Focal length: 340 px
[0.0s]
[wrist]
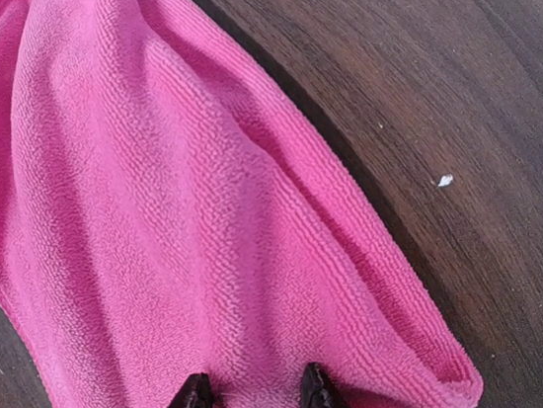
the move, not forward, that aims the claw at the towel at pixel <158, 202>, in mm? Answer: Left 29mm / up 50mm
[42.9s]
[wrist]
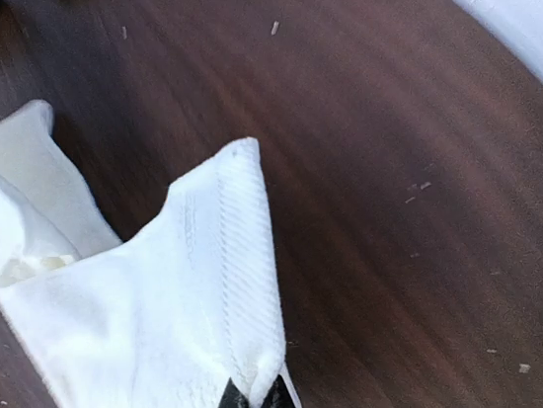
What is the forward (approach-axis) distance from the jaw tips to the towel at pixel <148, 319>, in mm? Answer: 73mm
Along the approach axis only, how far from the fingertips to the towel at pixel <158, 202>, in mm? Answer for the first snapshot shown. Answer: 26mm
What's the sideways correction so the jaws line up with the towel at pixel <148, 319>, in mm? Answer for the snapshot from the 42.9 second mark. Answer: Left 60mm
